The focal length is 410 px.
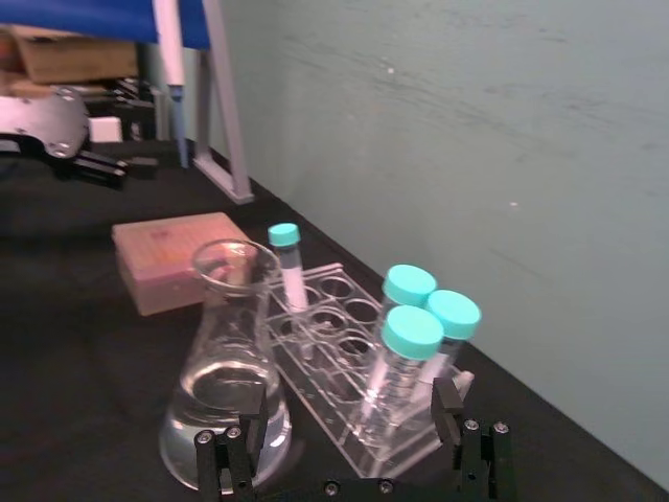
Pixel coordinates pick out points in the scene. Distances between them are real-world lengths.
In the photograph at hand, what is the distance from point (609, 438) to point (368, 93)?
68.5 cm

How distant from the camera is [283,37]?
36.56 inches

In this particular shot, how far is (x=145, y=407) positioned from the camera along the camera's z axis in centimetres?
29.0

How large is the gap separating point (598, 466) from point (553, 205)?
358 millimetres

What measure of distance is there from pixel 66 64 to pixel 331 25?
103.3 cm

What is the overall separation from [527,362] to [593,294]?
160 mm

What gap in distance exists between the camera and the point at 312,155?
3.072ft

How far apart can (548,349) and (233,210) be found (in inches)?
20.12

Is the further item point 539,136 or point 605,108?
point 539,136

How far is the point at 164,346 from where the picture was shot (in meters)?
0.340

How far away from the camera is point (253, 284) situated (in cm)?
20.9

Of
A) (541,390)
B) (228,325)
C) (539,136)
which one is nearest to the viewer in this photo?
(228,325)

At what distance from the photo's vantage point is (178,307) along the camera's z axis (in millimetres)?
383

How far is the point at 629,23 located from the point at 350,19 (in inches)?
18.56

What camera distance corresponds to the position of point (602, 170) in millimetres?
518

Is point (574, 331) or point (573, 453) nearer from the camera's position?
point (573, 453)

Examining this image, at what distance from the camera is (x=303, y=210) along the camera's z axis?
1.003 m

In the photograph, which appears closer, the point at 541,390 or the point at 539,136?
the point at 539,136

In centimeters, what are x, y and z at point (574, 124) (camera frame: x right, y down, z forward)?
(31.4, -16.5, 53.2)

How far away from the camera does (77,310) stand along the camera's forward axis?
0.351 m

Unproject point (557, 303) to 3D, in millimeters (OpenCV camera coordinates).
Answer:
(327, 76, 597)

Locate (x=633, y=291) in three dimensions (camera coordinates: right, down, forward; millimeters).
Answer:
(383, 50, 519)

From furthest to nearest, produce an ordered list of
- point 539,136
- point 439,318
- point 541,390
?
1. point 541,390
2. point 539,136
3. point 439,318
